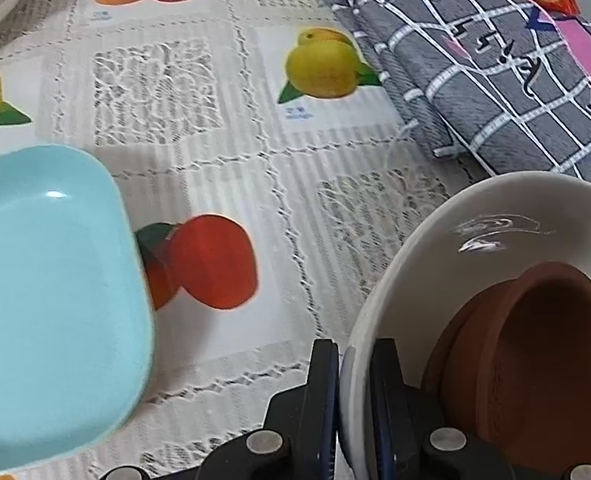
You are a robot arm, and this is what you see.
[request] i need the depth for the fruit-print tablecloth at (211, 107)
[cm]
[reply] around 26.8 cm
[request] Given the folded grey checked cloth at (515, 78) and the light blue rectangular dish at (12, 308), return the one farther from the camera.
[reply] the folded grey checked cloth
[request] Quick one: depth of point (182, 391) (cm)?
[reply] around 19.5 cm
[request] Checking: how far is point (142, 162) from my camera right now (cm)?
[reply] around 24.4 cm
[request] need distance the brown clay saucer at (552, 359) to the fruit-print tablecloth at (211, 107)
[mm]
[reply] around 230 mm
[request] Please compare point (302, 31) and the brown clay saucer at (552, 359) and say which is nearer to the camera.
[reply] the brown clay saucer at (552, 359)
